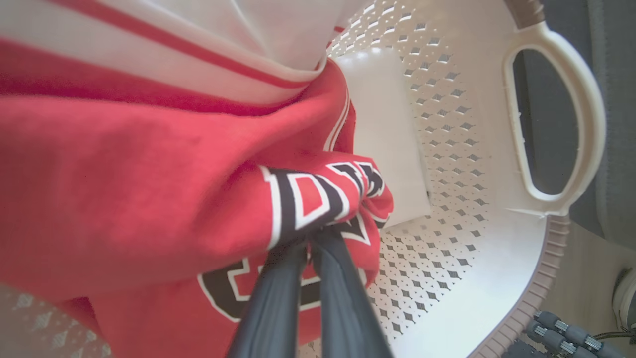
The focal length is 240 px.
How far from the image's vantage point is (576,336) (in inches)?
11.28

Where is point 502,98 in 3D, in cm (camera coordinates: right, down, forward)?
(11.1, -4.4, 14.1)

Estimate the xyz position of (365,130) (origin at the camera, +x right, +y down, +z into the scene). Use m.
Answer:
(0.042, -0.035, 0.205)

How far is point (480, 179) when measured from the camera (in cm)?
18.0

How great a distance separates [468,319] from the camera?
170mm

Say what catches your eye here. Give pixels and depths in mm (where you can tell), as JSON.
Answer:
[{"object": "red clothing", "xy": [148, 189]}, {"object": "basket", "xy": [496, 258], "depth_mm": 180}]

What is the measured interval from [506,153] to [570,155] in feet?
0.626

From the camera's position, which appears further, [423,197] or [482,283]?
[423,197]

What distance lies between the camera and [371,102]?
19.7cm

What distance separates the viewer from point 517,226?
0.168 meters

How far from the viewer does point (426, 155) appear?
21.2 cm

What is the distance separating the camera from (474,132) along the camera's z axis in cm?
16.8

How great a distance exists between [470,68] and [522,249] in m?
0.131

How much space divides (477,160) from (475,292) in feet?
0.327

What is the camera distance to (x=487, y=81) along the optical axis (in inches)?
5.60

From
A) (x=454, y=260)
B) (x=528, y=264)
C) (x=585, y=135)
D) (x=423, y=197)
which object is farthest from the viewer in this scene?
(x=423, y=197)

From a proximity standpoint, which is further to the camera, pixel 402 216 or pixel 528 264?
pixel 402 216

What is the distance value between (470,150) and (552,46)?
8.1 centimetres
